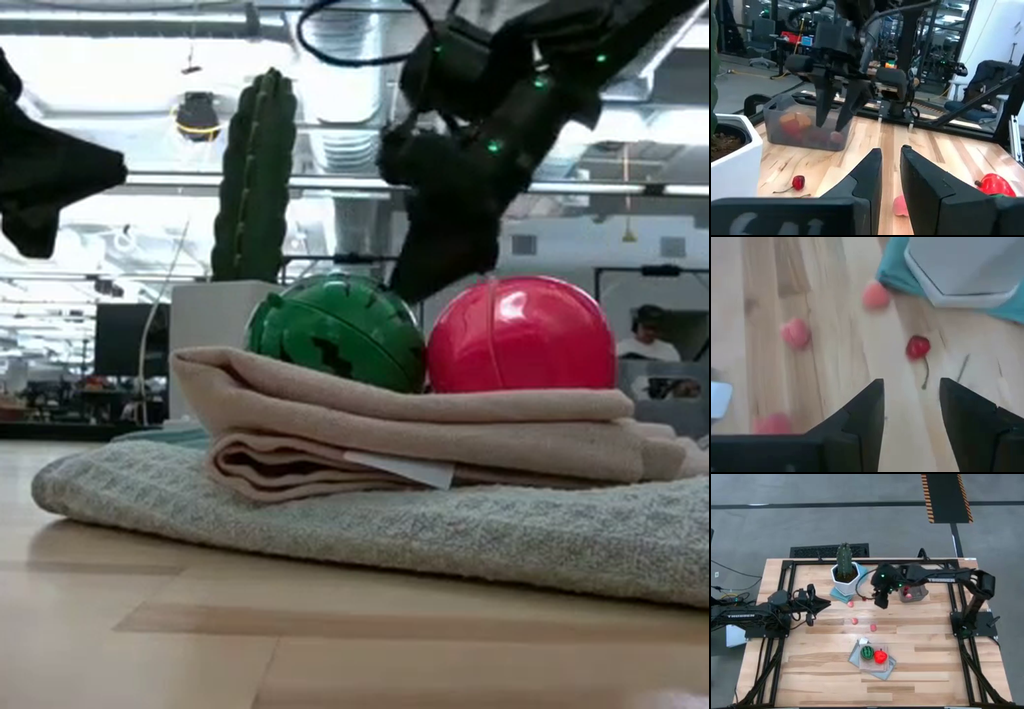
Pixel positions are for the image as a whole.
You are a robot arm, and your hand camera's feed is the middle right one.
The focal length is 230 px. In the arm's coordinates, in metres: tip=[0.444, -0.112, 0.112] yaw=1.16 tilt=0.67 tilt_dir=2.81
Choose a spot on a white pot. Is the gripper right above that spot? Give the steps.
White pot: at (973, 263)
Where the gripper would land: (909, 404)
Error right in the picture ~ 0.049 m
Error up in the picture ~ 0.098 m
Picture right, in the arm's axes = (cos(yaw), sin(yaw)) = (cos(1.16), sin(1.16)) = (0.399, 0.917)
Picture up, in the arm's axes = (-sin(yaw), cos(yaw)) = (-0.917, 0.399)
Move = error right * picture right + error up * picture up = 0.049 * (0.399, 0.917) + 0.098 * (-0.917, 0.399) = (-0.070, 0.084) m
Goal = tip + move = (0.444, -0.112) + (-0.070, 0.084) = (0.374, -0.028) m
Distance to move = sqrt((-0.070)**2 + 0.084**2) = 0.109 m
Lined up (within 0.02 m)? 0.109 >= 0.02, so no
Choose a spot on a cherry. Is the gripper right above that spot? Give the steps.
Cherry: at (919, 346)
Where the gripper would land: (909, 404)
Error right in the picture ~ 0.010 m
Error up in the picture ~ 0.052 m
Picture right, in the arm's axes = (cos(yaw), sin(yaw)) = (cos(1.16), sin(1.16)) = (0.399, 0.917)
Picture up, in the arm's axes = (-sin(yaw), cos(yaw)) = (-0.917, 0.399)
Move = error right * picture right + error up * picture up = 0.010 * (0.399, 0.917) + 0.052 * (-0.917, 0.399) = (-0.044, 0.030) m
Goal = tip + move = (0.444, -0.112) + (-0.044, 0.030) = (0.400, -0.082) m
Distance to move = sqrt((-0.044)**2 + 0.030**2) = 0.053 m
Lined up (within 0.02 m)? 0.053 >= 0.02, so no
